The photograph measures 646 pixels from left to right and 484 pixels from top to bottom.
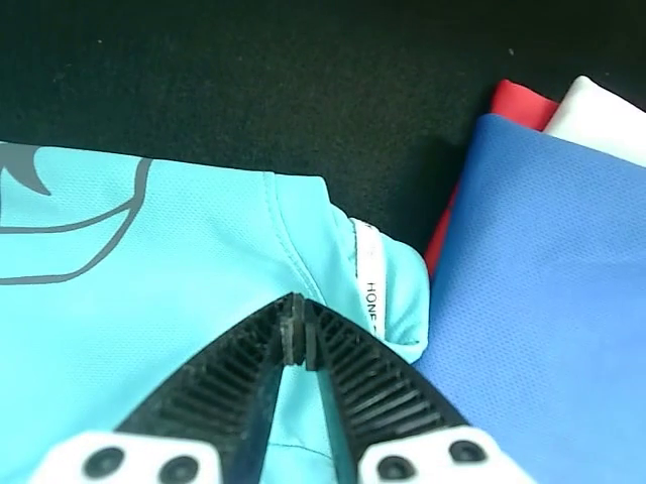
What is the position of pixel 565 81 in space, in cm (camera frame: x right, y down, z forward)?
(11.1, -6.9, 20.6)

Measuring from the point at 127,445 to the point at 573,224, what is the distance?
151 millimetres

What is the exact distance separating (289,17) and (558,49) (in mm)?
121

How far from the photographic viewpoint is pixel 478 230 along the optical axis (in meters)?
0.161

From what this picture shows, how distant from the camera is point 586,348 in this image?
15.8 centimetres

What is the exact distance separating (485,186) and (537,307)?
0.045 metres

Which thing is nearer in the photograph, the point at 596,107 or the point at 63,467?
the point at 63,467

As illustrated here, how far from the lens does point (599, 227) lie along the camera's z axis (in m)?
0.159

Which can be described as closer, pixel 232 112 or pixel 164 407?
pixel 164 407

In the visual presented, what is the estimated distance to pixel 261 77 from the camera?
197 mm

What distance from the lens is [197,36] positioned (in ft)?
0.637

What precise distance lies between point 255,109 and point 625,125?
0.148 m

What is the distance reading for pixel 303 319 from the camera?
0.408 feet

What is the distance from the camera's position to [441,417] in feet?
0.284

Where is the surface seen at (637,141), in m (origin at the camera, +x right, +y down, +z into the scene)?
(0.124, -0.037, 0.179)

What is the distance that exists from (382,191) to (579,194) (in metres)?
0.076

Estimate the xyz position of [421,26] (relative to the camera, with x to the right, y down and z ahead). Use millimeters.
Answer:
(45, -91, 201)

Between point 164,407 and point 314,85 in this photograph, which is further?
point 314,85

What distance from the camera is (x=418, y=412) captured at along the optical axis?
8.8 cm

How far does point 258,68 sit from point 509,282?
0.434ft

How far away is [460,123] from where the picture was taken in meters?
0.204
